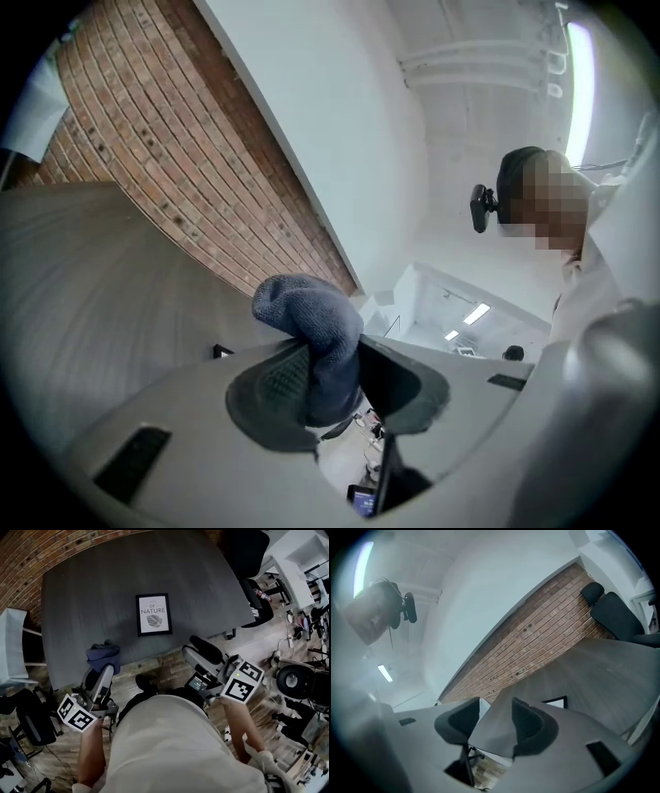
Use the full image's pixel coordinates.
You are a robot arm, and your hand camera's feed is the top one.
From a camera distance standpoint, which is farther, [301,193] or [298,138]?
[301,193]

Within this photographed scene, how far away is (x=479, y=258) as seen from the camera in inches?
56.67

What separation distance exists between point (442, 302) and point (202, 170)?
15.299 ft

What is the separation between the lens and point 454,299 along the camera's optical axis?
3.025 m

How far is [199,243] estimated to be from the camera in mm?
604

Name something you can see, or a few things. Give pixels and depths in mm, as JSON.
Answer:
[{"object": "cloth", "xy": [314, 341], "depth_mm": 92}]

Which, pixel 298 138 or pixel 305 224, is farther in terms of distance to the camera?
pixel 305 224

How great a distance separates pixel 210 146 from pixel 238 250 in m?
0.518

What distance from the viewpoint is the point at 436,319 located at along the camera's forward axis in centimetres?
420.4

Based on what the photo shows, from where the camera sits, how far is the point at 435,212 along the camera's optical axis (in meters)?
2.118

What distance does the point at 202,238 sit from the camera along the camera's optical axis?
60.8 centimetres

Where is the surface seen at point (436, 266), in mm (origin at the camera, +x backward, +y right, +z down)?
(-1621, 1201, 64)

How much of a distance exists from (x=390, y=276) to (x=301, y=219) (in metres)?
1.221

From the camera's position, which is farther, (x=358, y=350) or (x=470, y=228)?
(x=470, y=228)

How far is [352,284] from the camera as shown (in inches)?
65.64

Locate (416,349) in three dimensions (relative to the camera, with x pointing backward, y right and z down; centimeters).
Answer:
(-7.6, 4.7, 5.0)

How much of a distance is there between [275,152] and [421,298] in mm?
4619

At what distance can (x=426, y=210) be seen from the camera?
2084 millimetres
